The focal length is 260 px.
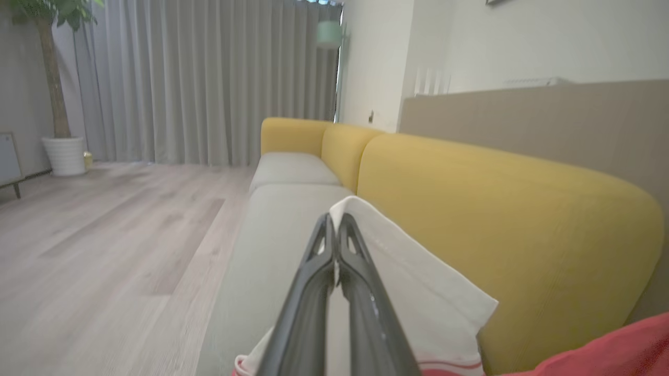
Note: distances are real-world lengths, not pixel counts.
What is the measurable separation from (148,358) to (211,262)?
0.543 meters

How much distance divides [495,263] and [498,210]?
117mm

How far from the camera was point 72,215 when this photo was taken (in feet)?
5.308

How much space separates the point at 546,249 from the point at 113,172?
356.0 cm

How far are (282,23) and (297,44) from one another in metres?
0.294

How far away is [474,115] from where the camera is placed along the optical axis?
105.2 cm

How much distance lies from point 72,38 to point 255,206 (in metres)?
3.553

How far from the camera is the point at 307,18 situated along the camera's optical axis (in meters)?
3.142

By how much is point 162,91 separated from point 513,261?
150.49 inches

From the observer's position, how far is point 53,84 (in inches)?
86.24

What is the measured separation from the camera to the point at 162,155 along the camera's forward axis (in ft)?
10.636

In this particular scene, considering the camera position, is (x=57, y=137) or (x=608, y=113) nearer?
(x=608, y=113)

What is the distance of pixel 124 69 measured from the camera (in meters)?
2.863

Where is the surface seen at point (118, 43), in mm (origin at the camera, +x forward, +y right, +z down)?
(2805, -2488, -1797)

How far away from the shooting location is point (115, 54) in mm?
2819

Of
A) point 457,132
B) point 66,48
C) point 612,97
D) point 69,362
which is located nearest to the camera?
point 612,97

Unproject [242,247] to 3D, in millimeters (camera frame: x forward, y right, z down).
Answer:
(750, -271, 144)

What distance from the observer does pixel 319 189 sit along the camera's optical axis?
132.3 cm

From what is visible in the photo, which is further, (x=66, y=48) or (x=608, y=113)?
(x=66, y=48)

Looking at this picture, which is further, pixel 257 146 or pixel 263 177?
pixel 257 146

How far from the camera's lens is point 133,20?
275.7 centimetres

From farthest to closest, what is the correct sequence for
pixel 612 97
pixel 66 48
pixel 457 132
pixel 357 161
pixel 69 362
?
1. pixel 66 48
2. pixel 357 161
3. pixel 457 132
4. pixel 69 362
5. pixel 612 97

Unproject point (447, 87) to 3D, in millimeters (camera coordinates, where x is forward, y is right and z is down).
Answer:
(1487, 668, -659)
